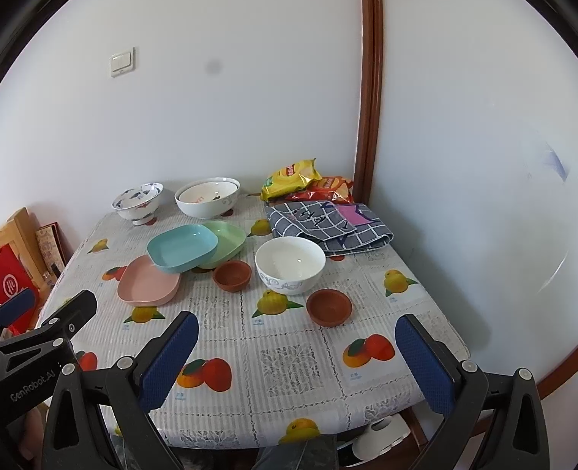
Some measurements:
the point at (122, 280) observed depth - 0.386 m
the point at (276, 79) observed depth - 0.617 m
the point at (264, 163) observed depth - 0.761 m
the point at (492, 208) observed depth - 0.336 m
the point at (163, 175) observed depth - 0.695 m
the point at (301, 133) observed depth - 0.731 m
